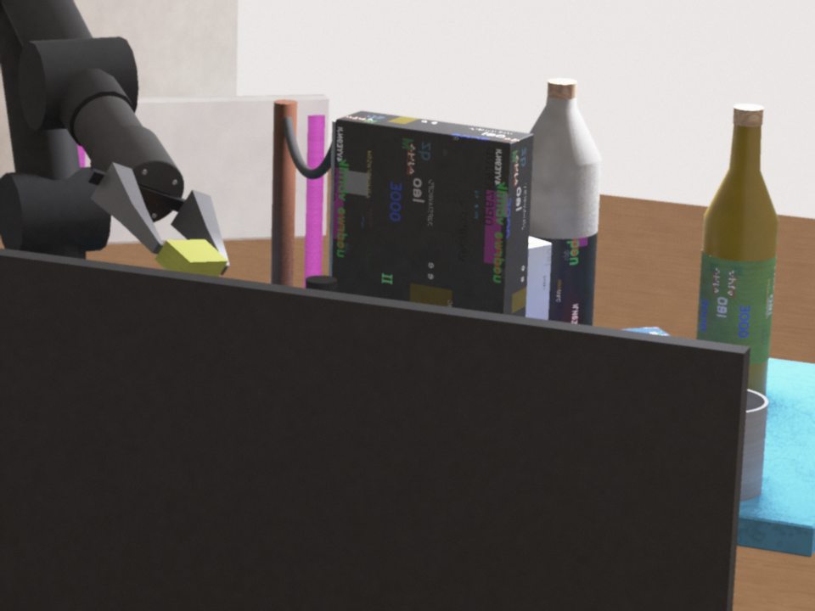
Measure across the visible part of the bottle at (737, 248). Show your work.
Actual size ≈ 7.5 cm
Edges: (702, 246), (776, 251)
Size in the image = sqrt((776 - 702)^2 + (251 - 246)^2) = 74 px
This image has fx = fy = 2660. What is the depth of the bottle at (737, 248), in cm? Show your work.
Distance from the camera = focal length * actual size / size in the image = 2660 * 7.5 / 74 = 269.6 cm
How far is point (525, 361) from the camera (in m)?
2.04
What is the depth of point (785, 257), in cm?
672.4
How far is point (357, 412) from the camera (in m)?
2.10
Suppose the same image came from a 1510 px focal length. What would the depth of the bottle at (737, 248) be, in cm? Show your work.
Distance from the camera = focal length * actual size / size in the image = 1510 * 7.5 / 74 = 153.0 cm
